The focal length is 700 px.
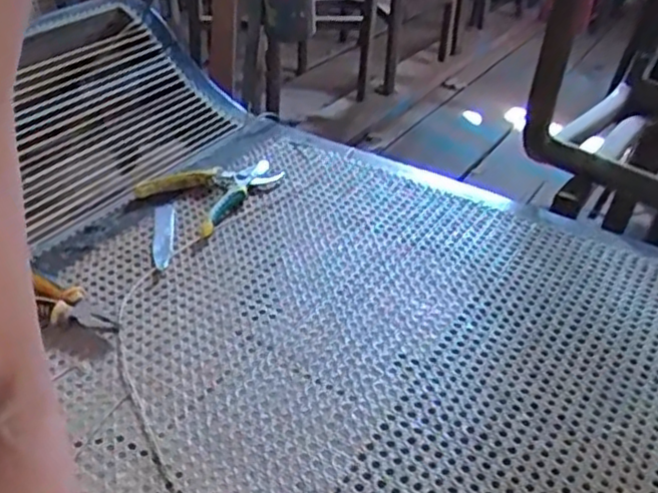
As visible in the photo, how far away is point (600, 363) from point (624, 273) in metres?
0.17

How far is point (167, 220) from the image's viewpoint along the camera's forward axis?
85.4 centimetres

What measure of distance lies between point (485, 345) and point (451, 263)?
148 mm

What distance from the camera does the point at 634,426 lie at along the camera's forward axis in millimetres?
641

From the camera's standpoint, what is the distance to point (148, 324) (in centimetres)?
70.5

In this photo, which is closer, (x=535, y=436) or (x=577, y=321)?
(x=535, y=436)

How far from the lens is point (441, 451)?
59.7 cm

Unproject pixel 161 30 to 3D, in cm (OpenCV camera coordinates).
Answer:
(-26.5, -34.4, 109.8)

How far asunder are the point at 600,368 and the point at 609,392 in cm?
3.3

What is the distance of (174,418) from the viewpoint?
60.5 centimetres

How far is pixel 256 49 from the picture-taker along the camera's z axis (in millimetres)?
2419

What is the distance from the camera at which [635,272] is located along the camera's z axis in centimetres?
82.9

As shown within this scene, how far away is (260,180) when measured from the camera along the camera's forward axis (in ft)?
3.05

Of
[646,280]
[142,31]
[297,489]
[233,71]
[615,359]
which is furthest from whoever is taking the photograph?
[233,71]

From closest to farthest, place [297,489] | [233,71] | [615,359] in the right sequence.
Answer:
[297,489] < [615,359] < [233,71]

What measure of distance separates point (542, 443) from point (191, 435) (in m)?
0.30

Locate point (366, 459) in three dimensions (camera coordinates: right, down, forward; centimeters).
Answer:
(3.1, 17.6, 58.2)

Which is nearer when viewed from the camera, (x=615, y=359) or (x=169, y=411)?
(x=169, y=411)

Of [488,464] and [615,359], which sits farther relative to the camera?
[615,359]

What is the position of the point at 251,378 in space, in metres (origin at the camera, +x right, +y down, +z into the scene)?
(-0.073, 0.123, 0.651)

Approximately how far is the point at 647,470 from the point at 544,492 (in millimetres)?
97

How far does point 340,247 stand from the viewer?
0.85m

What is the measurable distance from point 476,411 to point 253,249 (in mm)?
332
